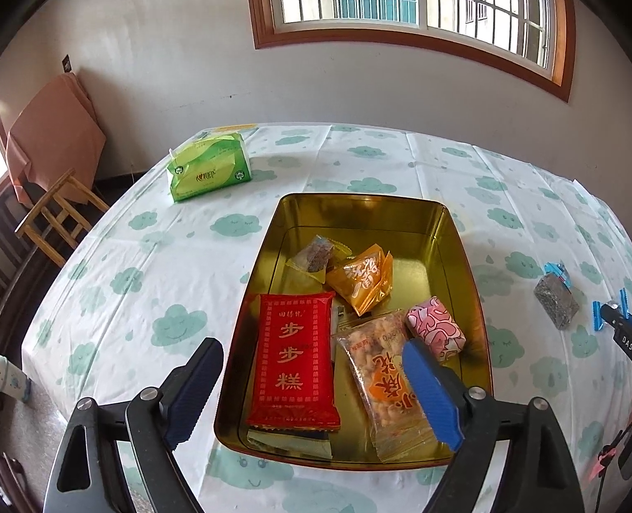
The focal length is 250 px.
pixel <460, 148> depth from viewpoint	45.8 centimeters
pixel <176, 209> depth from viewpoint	35.2 centimeters
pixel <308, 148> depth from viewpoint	44.7 centimeters
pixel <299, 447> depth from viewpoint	13.5 centimeters
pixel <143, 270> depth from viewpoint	27.1 centimeters
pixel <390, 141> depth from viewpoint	46.3 centimeters
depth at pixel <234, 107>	115.4 centimeters
